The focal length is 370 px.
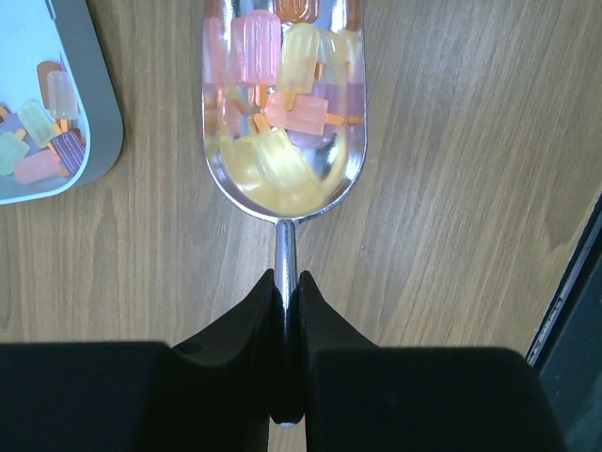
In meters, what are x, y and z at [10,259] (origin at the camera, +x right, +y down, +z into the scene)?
(-0.216, 0.021, 0.268)

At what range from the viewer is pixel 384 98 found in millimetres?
220

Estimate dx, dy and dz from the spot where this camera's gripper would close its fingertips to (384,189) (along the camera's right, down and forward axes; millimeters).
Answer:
(58, -45, 88)

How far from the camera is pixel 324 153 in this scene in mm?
134

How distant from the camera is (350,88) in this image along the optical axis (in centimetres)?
13.5

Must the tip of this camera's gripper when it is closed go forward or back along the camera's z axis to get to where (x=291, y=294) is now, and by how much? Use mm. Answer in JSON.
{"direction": "back", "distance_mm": 25}

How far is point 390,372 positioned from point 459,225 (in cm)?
23.0

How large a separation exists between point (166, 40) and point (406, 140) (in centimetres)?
15.7

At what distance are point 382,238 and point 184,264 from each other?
13.9cm

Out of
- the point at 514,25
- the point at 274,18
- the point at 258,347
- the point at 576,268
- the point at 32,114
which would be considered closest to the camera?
the point at 258,347

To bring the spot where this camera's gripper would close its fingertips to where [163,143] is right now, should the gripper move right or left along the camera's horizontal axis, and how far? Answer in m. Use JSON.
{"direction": "left", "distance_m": 0.084}

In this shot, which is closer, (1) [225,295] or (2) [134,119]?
(2) [134,119]

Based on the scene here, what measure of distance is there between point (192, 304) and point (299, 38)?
0.671ft

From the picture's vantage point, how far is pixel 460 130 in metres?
0.224

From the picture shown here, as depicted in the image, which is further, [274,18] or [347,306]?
[347,306]

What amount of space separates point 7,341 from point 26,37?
22.8 cm

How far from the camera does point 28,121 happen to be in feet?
0.743

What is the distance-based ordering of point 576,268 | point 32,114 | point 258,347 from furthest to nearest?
1. point 576,268
2. point 32,114
3. point 258,347

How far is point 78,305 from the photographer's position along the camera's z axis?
0.910 ft

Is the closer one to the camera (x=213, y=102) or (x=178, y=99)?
(x=213, y=102)

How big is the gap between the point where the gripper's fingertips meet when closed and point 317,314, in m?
0.053

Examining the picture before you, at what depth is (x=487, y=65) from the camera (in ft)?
0.694

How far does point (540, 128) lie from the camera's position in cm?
22.1

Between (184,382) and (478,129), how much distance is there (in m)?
0.232

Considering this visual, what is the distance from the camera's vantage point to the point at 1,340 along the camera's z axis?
291 mm

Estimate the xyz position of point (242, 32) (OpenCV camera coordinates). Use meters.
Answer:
(-0.022, -0.070, 0.129)

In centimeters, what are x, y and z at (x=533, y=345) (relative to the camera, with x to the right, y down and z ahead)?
(16.9, 8.4, 26.7)
